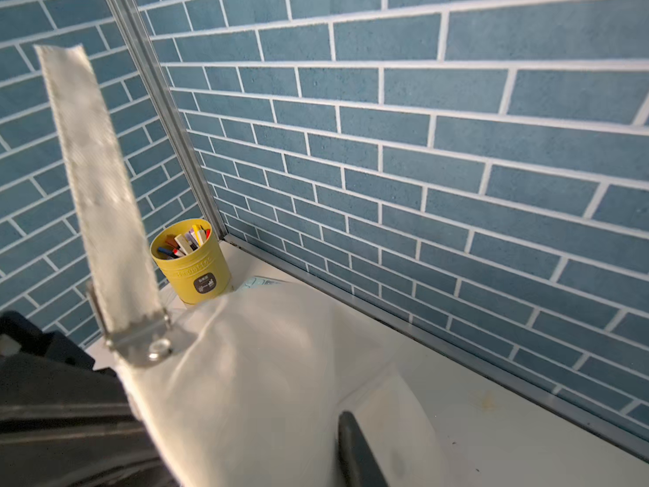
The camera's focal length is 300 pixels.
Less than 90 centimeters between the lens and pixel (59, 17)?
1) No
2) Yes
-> 2) Yes
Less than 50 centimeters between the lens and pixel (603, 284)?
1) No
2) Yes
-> 2) Yes
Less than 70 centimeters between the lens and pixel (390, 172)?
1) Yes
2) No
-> 1) Yes
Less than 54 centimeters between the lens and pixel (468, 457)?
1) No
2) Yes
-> 2) Yes
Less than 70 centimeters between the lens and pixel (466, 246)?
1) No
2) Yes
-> 2) Yes
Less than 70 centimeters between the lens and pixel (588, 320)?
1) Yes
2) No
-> 1) Yes
